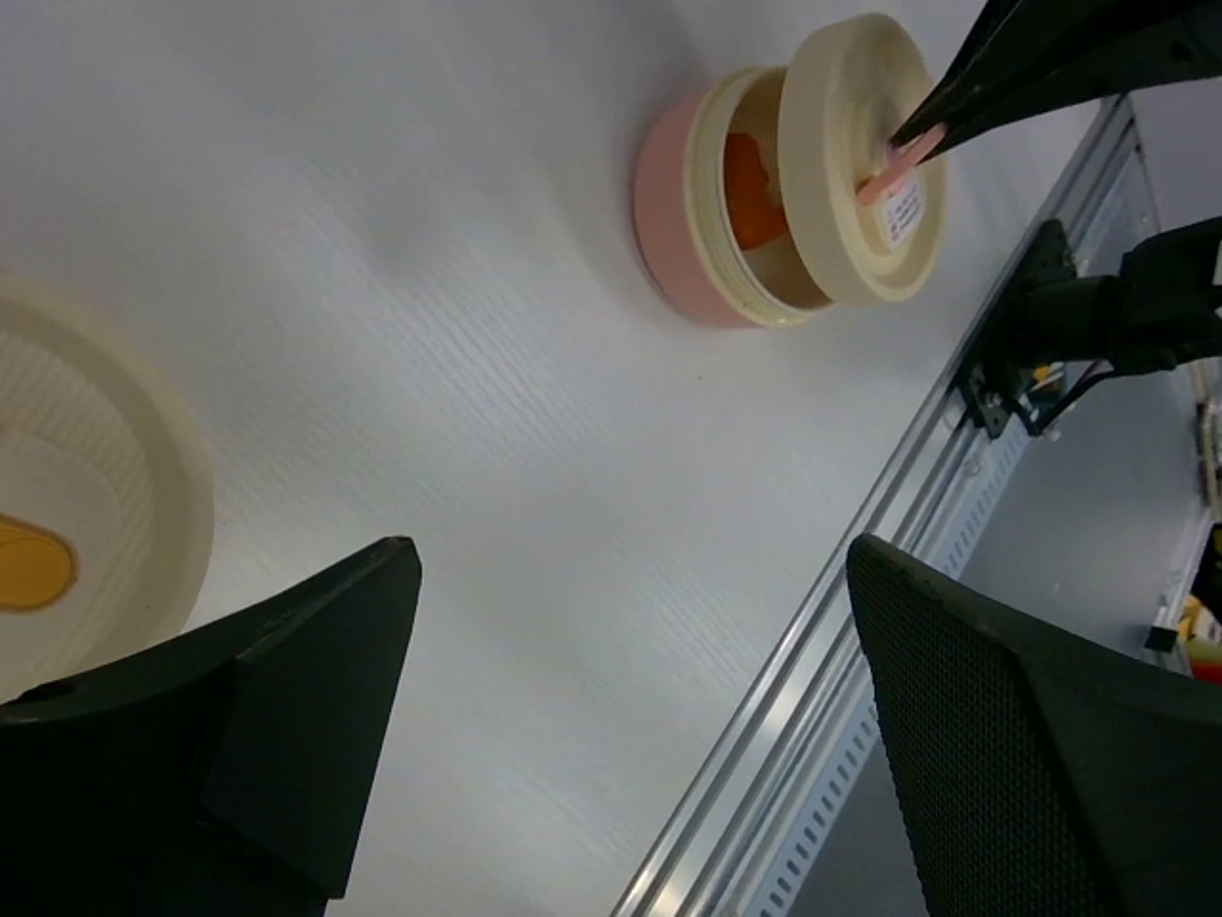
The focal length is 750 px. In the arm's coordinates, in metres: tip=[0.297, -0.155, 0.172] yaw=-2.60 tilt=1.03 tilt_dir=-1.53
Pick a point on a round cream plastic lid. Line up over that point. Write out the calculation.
Round cream plastic lid: at (860, 75)
Spot straight below the gripper: (362, 506)
Offset right in the image ≈ 0.162 m
Offset up in the image ≈ 0.167 m
Image right, in the arm's axes = (cos(yaw), sin(yaw)) = (cos(-2.60), sin(-2.60)) = (-0.857, -0.516)
Image up, in the arm's axes = (-sin(yaw), cos(yaw)) = (0.516, -0.857)
Move = offset right * image right + offset up * image up = 0.162 * (-0.857, -0.516) + 0.167 * (0.516, -0.857) = (-0.053, -0.227) m
Target = tip + move = (0.297, -0.155) + (-0.053, -0.227) = (0.244, -0.382) m
Distance to move = sqrt((-0.053)^2 + (-0.227)^2) = 0.233 m
Lined up before the move (within 0.02 m)? 0.233 >= 0.02, so no
